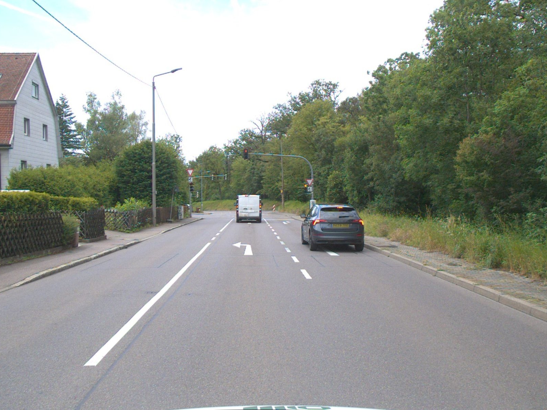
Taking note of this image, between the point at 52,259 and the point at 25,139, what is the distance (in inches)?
1107

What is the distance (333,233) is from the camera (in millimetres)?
16705

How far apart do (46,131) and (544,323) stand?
44.2 meters

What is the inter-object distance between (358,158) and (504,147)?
1089 inches

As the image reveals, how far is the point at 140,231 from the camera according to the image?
29038mm

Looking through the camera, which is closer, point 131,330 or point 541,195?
point 131,330

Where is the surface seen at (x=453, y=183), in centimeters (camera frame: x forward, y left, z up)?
(2816, -910, 102)

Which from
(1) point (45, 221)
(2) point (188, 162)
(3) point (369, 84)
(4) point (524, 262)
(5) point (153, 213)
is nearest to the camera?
(4) point (524, 262)

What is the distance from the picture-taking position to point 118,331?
21.6 feet

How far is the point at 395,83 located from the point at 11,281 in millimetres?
31143

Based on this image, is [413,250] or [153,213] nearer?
[413,250]

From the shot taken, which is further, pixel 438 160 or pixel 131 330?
pixel 438 160

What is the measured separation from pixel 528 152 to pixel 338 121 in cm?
4884

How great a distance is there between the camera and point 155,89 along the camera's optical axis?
33.2 metres

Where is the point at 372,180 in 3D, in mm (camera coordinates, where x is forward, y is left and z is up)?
(51186, -9074, 2156)

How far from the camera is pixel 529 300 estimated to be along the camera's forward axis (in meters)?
8.23

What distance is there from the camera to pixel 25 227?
15.0 metres

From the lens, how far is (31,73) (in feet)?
132

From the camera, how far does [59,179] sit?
97.6ft

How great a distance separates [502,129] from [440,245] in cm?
937

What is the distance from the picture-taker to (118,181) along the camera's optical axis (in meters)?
38.4

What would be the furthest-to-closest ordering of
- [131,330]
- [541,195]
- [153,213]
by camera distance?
[153,213]
[541,195]
[131,330]

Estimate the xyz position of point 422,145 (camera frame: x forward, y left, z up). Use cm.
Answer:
(2937, -785, 301)
